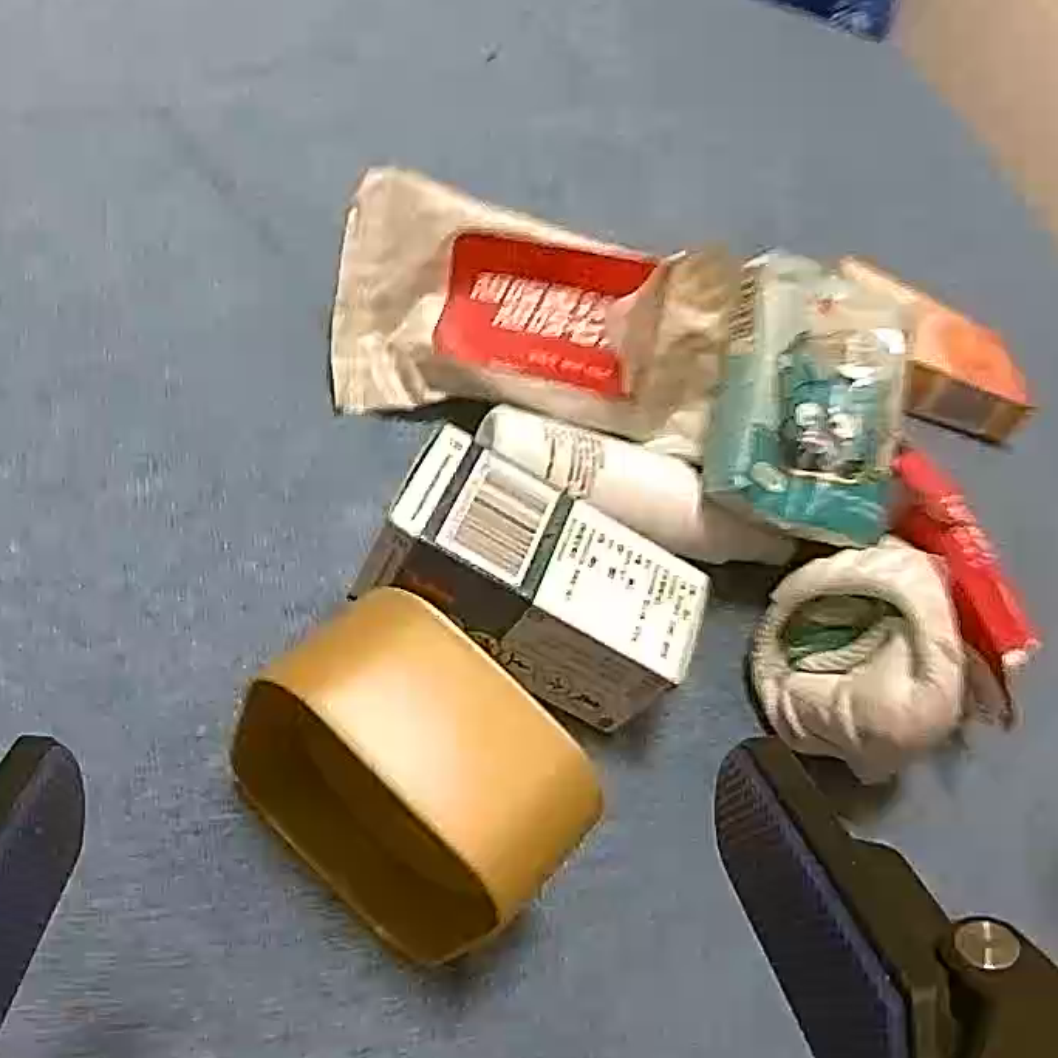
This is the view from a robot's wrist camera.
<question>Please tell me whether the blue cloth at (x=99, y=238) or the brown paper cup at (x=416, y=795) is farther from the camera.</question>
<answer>The blue cloth, by depth.</answer>
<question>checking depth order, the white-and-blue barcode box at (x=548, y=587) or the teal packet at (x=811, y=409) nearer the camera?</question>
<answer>The white-and-blue barcode box is closest.</answer>
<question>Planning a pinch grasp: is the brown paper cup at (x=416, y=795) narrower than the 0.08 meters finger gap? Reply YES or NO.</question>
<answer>YES</answer>
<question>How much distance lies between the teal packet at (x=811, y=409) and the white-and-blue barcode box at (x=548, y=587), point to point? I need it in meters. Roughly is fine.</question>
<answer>Just about 0.10 meters.</answer>
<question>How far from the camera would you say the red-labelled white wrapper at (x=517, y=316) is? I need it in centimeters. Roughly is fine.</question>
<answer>It's 26 centimeters away.</answer>
